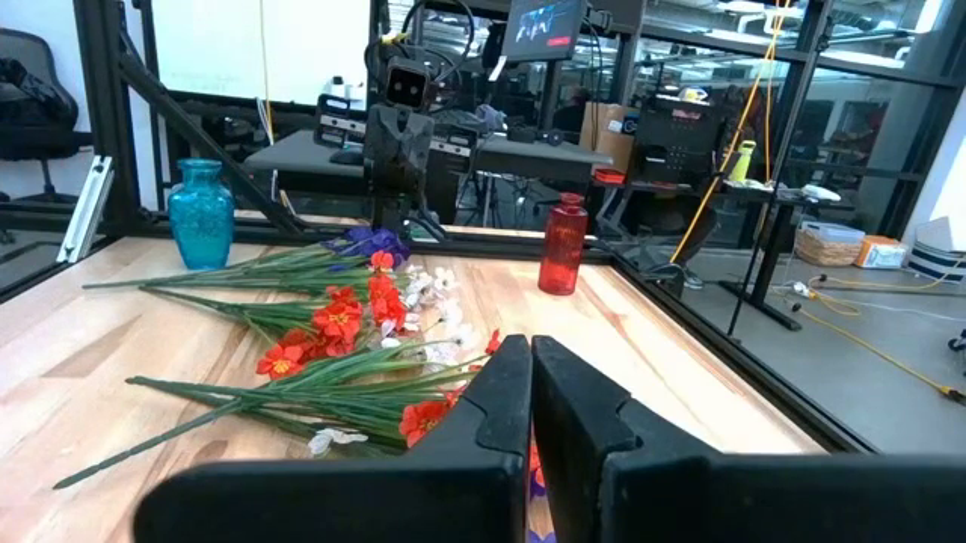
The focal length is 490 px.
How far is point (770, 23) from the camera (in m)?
3.55
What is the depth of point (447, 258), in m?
0.76
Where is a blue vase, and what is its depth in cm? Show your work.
Position in the image: (199, 202)
Edges: (200, 159), (200, 269)
Apparent span = 269 − 159 = 110 px
Actual span ≈ 13.2 cm
Distance = focal length × actual span ÷ apparent span = 490 × 13.2 ÷ 110 = 58.8 cm
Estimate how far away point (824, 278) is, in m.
3.88
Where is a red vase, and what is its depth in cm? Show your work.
Position in the image: (568, 216)
Edges: (554, 293), (572, 193)
Apparent span = √((572 − 554)² + (293 − 193)²) = 102 px
Actual span ≈ 13.5 cm
Distance = focal length × actual span ÷ apparent span = 490 × 13.5 ÷ 102 = 64.9 cm
